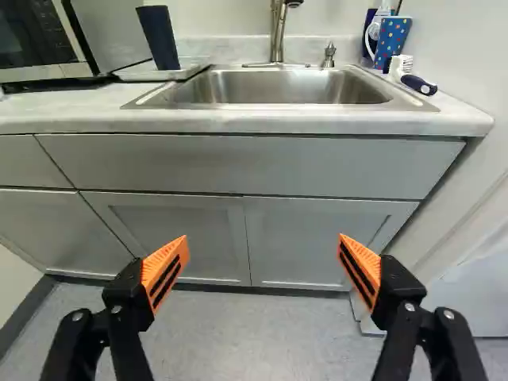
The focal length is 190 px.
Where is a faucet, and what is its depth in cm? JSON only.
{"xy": [279, 27], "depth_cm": 65.2}
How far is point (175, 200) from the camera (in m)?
0.521
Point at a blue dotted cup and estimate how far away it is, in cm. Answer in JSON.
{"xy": [393, 40], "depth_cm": 59.8}
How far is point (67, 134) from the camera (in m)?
0.398
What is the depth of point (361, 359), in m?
0.772
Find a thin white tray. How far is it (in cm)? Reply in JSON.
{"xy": [164, 75], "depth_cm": 54.7}
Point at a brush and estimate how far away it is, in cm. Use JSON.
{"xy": [418, 84], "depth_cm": 44.5}
